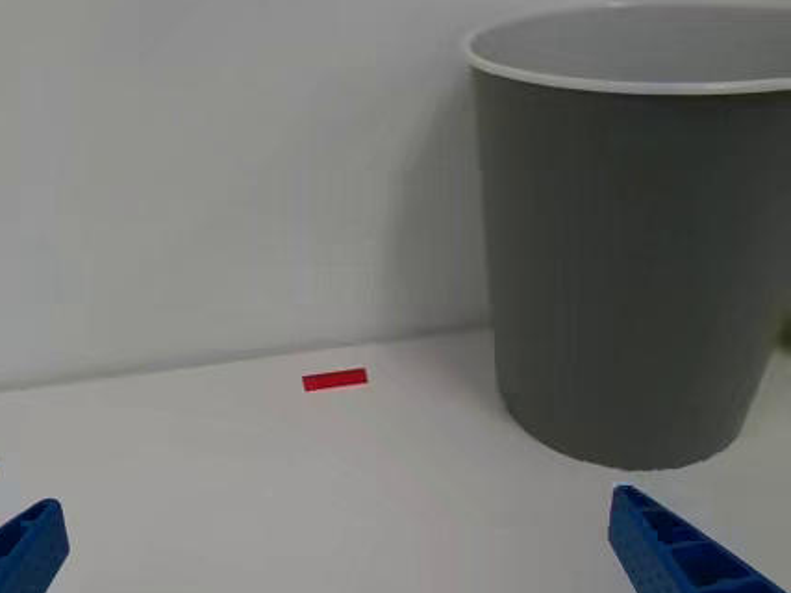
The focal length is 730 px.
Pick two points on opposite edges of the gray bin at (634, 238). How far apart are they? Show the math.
Actual size ≈ 29.0 cm
Opposite edges: (627, 6), (627, 471)
Apparent size = 471 - 6 = 465 px
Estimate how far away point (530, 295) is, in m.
0.402
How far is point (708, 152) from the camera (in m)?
0.306
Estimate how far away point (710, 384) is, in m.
0.389
